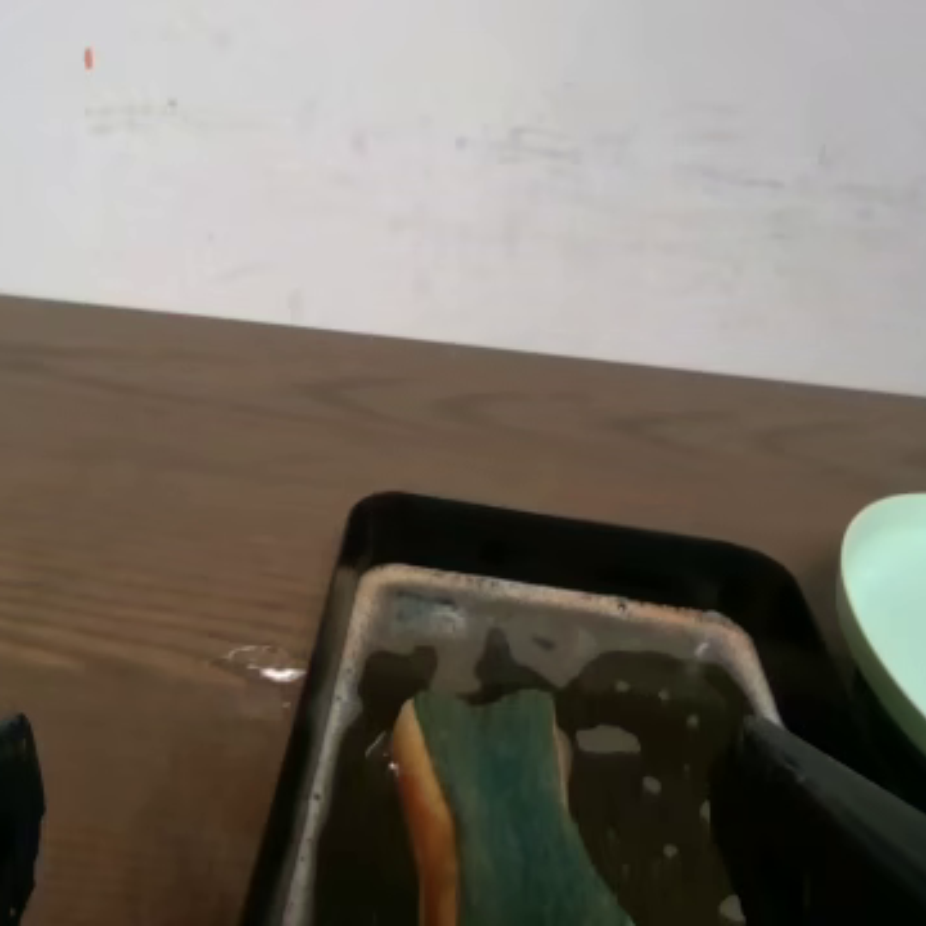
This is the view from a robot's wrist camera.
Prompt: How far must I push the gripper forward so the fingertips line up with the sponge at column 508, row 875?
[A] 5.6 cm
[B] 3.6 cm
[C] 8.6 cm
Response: C

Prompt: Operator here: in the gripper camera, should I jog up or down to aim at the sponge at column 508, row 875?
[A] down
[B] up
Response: A

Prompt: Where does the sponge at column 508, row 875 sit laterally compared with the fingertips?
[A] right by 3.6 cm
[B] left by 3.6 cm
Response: A

